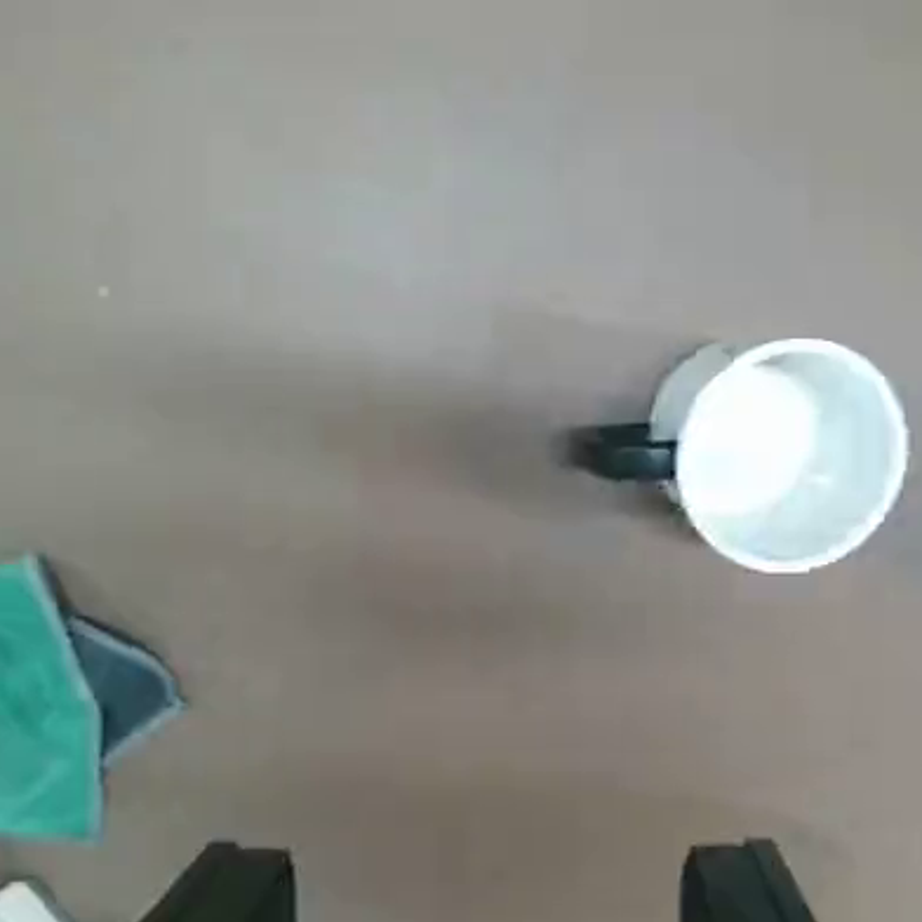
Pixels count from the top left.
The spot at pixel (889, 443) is 69 mm above the work surface.
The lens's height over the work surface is 437 mm.
